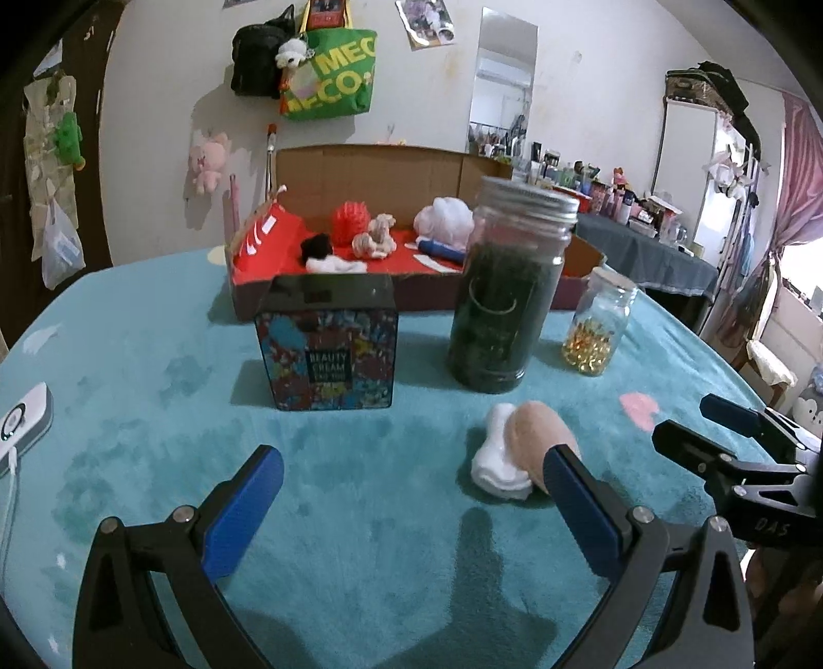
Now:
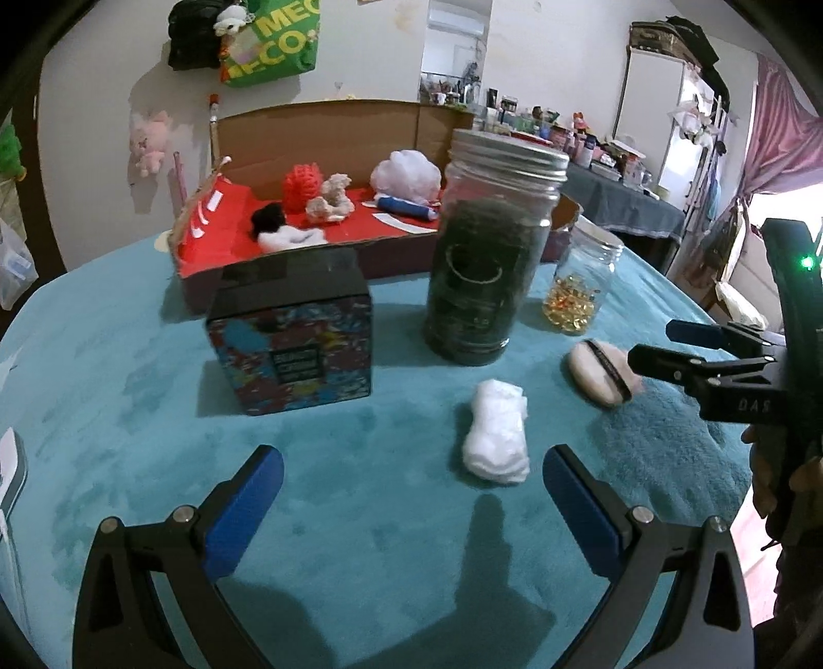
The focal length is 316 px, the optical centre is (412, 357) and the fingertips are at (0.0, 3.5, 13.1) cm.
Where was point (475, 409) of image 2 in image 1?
[488, 427]
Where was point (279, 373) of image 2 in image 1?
[311, 372]
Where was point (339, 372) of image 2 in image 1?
[364, 379]
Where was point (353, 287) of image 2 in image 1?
[384, 302]
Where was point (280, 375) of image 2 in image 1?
[311, 374]
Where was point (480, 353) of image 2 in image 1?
[496, 381]
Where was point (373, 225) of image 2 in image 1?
[412, 264]
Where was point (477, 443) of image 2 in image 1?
[487, 457]
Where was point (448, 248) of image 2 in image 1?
[471, 282]
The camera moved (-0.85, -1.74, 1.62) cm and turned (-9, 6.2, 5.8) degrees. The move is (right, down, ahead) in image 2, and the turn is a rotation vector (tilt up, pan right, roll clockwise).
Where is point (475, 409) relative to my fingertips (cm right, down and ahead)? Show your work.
Match in image 1: (488, 427)
Lens distortion: small
Corrected for the turn = (488, 427) rotated by (9, -6.2, -5.8) degrees = (455, 369)
Disparity in y = 369 - 409 = -40 px
Pixels from centre = 369 - 357 = 12 px
Depth = (focal length × move down - pixels from centre × move ahead) / disparity = (316 × (-1.74) - 12 × 1.62) / (-40) = (-549.84 - 19.44) / (-40) = -569.28 / (-40) = 14.2 cm
Right of the camera = (x - centre x) × depth / focal length = (475 - 412) × 14.2 / 316 = 2.8 cm
Down from the camera = (y - centre y) × depth / focal length = (409 - 357) × 14.2 / 316 = 2.3 cm
From the fingertips = (right, down, depth) - fingertips = (2.8, 2.3, 14.2) - (0.0, 3.5, 13.1) = (2.8, -1.2, 1.1) cm
Between the fingers? maybe
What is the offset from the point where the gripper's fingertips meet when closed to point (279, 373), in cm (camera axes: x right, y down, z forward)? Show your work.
Match in image 1: (311, 372)
Lens distortion: small
Corrected for the turn = (311, 372) rotated by (9, -6.2, -5.8) degrees = (271, 334)
Disparity in y = 334 - 373 = -39 px
Pixels from centre = 334 - 357 = -23 px
Depth = (focal length × move down - pixels from centre × move ahead) / disparity = (316 × (-1.74) - (-23) × 1.62) / (-39) = (-549.84 - (-37.26)) / (-39) = -512.58 / (-39) = 13.1 cm
Right of the camera ≈ -6.0 cm
Down from the camera ≈ 0.7 cm
From the fingertips = (right, down, depth) - fingertips = (-6.0, 0.7, 13.1) - (0.0, 3.5, 13.1) = (-6.0, -2.8, 0.0) cm
Between the fingers? no
